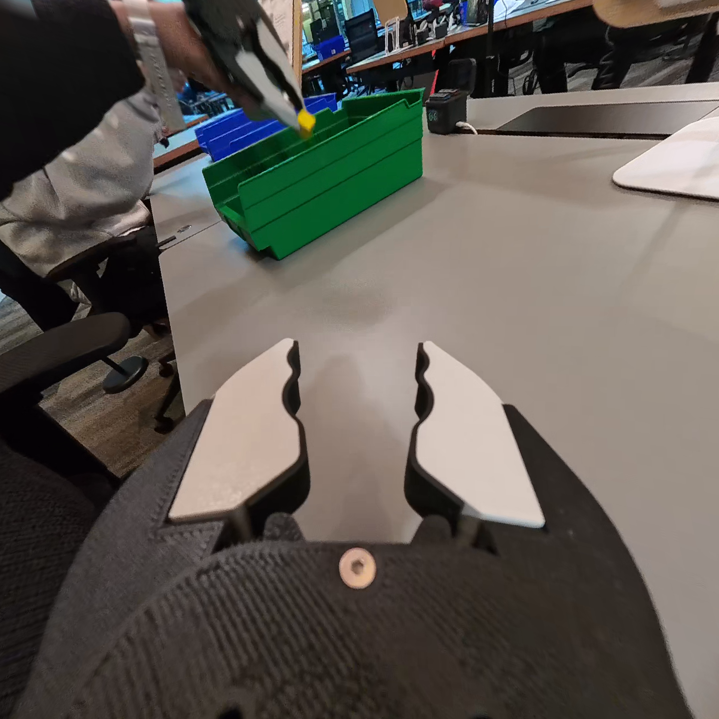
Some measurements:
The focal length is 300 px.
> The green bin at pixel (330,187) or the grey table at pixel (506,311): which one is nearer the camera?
The grey table.
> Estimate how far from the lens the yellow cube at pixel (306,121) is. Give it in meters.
Approx. 0.393 metres.
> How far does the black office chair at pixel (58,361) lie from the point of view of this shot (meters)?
Approx. 0.302 metres.
